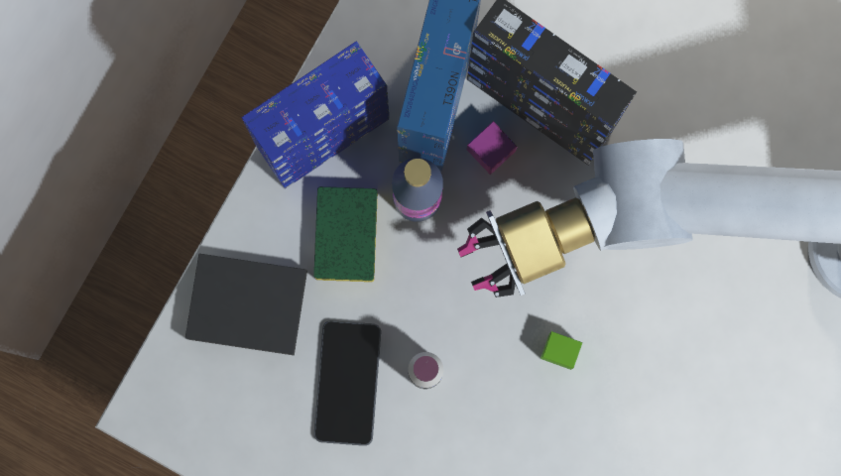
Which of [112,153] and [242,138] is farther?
[242,138]

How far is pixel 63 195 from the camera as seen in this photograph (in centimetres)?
292.0

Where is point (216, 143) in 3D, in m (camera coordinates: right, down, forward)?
(-0.349, -0.162, 3.410)

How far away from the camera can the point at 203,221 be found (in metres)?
3.396

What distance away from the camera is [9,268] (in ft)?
9.308

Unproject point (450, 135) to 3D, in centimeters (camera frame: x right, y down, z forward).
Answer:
(3.8, -12.7, 247.0)

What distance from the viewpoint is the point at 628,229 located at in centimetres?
226.3

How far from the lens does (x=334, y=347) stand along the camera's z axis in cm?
244.5

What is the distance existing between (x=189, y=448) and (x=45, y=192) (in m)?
0.545

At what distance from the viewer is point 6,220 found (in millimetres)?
2682

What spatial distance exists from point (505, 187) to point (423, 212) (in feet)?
0.457

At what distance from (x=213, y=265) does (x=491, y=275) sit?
0.354m

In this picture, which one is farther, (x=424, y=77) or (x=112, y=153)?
(x=112, y=153)

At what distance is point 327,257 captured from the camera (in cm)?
243.7

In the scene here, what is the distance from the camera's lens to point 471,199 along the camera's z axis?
2.473m

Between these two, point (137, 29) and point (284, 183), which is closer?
point (284, 183)

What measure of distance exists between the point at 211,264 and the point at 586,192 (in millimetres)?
478
